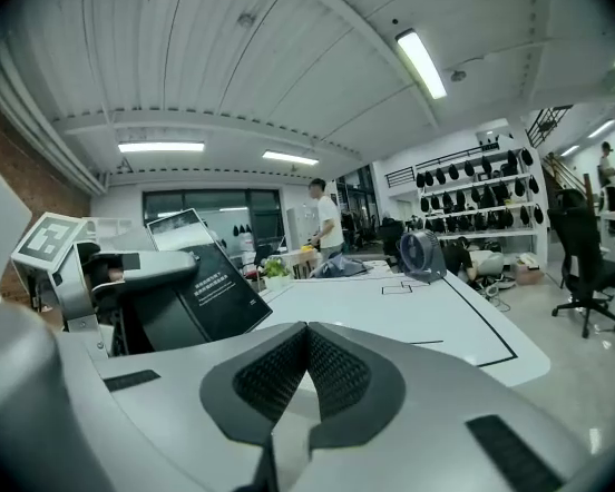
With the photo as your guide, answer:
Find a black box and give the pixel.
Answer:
(210, 295)

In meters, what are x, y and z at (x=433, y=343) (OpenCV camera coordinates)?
(0.242, 0.190, 0.254)

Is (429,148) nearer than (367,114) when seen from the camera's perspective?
No

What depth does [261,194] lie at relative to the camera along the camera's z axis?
469.0 cm

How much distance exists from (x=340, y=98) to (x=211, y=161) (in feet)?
9.516

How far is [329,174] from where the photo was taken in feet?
15.974

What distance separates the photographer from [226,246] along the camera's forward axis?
4.092 metres

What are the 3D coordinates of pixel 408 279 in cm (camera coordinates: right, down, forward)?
(39.5, 13.6, 59.9)

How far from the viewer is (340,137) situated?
3116mm

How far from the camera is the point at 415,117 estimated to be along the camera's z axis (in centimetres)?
236.4

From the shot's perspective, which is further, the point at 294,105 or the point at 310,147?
the point at 310,147

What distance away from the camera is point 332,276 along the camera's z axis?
128.8cm

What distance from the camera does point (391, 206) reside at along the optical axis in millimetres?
5537

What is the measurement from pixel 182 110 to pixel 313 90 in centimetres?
181.8

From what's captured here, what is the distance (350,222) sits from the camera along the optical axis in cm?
542.6

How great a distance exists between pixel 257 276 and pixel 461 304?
352.8 centimetres

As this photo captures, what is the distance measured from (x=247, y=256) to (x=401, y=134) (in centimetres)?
449.9

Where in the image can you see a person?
(331,222)
